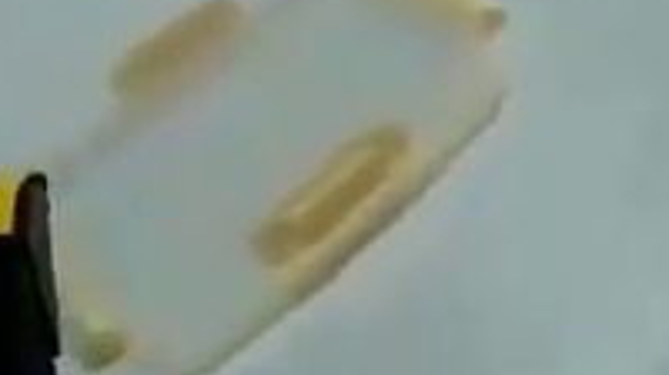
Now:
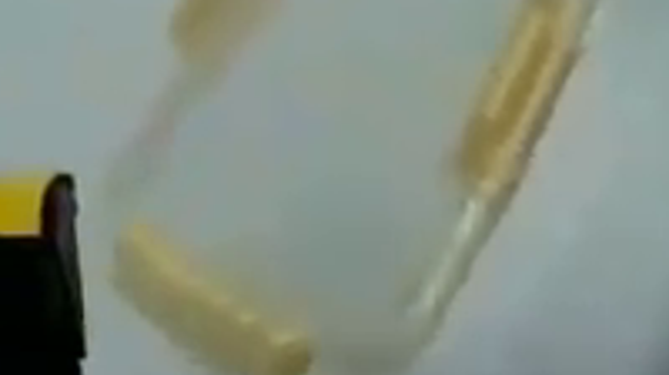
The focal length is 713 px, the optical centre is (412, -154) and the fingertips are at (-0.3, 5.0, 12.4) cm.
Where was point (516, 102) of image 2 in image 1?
[329, 214]
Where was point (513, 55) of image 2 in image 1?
[330, 177]
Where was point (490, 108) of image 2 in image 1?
[292, 213]
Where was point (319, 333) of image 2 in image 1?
[134, 334]
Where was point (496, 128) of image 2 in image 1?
[300, 231]
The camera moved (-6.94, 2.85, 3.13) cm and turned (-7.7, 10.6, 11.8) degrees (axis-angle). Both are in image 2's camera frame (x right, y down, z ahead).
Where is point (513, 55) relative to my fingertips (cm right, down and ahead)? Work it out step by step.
Match in image 1: (330, 177)
Lens distortion: significant, but it mostly cancels in the depth
Corrected for the turn = (330, 177) rotated by (7.7, -10.6, -11.8) degrees = (260, 98)
Parallax in x = 260 - 513 = -253 px
Pixels from centre = 260 - 412 = -152 px
Depth = (focal length · move right - pixels from centre · move ahead) / parallax = (713 · (-6.94) - (-152) · 3.13) / (-253) = (-4948.22 - (-475.76)) / (-253) = -4472.46 / (-253) = 17.7 cm
Right of the camera ≈ 2.6 cm
Down from the camera ≈ 5.4 cm
From the fingertips = (right, down, depth) - fingertips = (2.6, 5.4, 17.7) - (-0.3, 5.0, 12.4) = (2.9, 0.4, 5.3) cm
Between the fingers? no
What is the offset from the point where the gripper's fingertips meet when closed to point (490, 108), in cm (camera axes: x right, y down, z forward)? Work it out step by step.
Match in image 1: (292, 213)
Lens distortion: significant, but it mostly cancels in the depth
Corrected for the turn = (292, 213) rotated by (7.7, -10.6, -11.8) degrees = (231, 140)
Parallax in x = 231 - 490 = -259 px
Pixels from centre = 231 - 412 = -181 px
Depth = (focal length · move right - pixels from centre · move ahead) / parallax = (713 · (-6.94) - (-181) · 3.13) / (-259) = (-4948.22 - (-566.53)) / (-259) = -4381.69 / (-259) = 16.9 cm
Right of the camera ≈ 1.9 cm
Down from the camera ≈ 6.6 cm
From the fingertips = (right, down, depth) - fingertips = (1.9, 6.6, 16.9) - (-0.3, 5.0, 12.4) = (2.2, 1.6, 4.5) cm
Between the fingers? no
